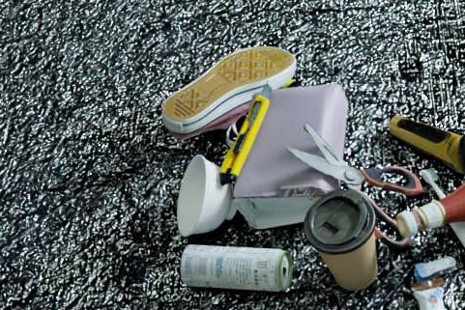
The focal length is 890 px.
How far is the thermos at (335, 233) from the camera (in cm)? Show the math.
Opposite edges: (348, 189), (348, 290)
Real size parallel to the image plane ~ 13.3 cm
Apparent size = 290 - 189 = 101 px
Depth = focal length * real size / apparent size = 890 * 13.3 / 101 = 117.2 cm
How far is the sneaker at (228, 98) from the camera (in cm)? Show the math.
Opposite edges: (169, 133), (286, 50)
Real size parallel to the image plane ~ 22.1 cm
Apparent size = sqrt((286 - 169)**2 + (133 - 50)**2) = 143 px
Depth = focal length * real size / apparent size = 890 * 22.1 / 143 = 137.5 cm
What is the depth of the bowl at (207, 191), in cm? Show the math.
Opposite edges: (199, 154), (199, 234)
Real size parallel to the image plane ~ 11.5 cm
Apparent size = 234 - 154 = 80 px
Depth = focal length * real size / apparent size = 890 * 11.5 / 80 = 127.9 cm
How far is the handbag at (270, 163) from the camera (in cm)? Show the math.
Opposite edges: (292, 87), (292, 225)
Real size parallel to the image plane ~ 19.9 cm
Apparent size = 225 - 87 = 138 px
Depth = focal length * real size / apparent size = 890 * 19.9 / 138 = 128.3 cm
